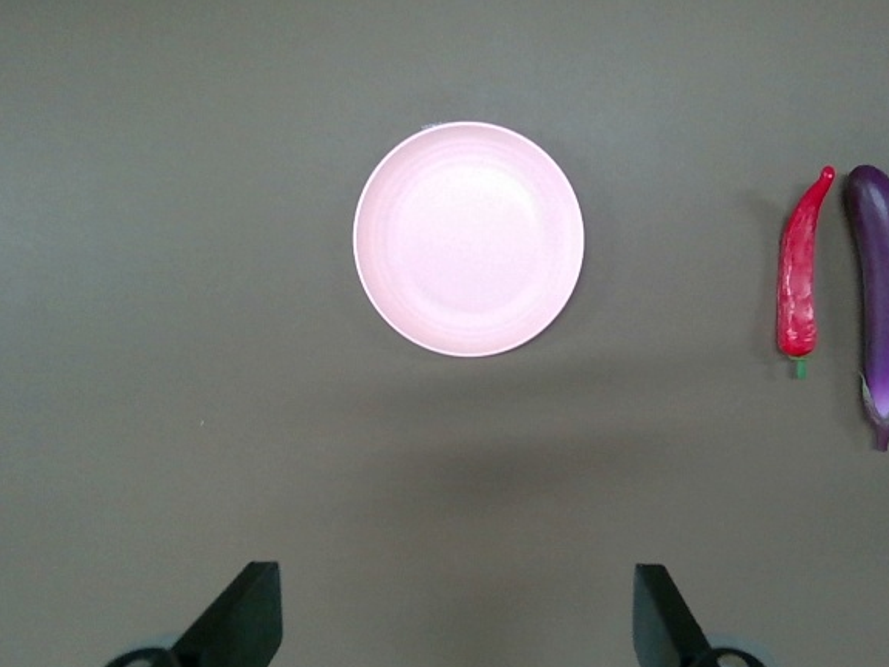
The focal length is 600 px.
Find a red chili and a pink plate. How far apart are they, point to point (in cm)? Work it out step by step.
Red chili: pixel (795, 278), depth ≈ 50.9 cm
Pink plate: pixel (469, 235), depth ≈ 52.6 cm
Offset across the image ≈ 28.2 cm
Depth offset = 52.6 - 50.9 = 1.7 cm
Distance = sqrt(offset across the image^2 + depth offset^2) = sqrt(28.2^2 + 1.7^2) = 28.3 cm
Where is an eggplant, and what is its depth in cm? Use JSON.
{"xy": [874, 204], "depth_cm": 48.2}
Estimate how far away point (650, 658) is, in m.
0.13
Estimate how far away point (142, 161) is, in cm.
53.3
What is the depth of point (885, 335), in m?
0.50
